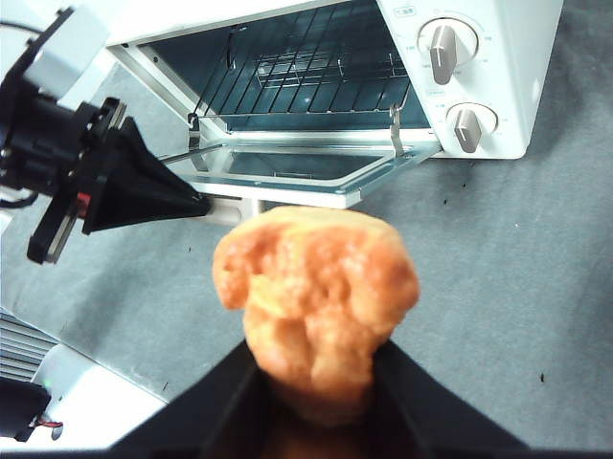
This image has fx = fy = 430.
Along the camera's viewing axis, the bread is 9 centimetres out.
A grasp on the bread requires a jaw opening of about 4 centimetres.
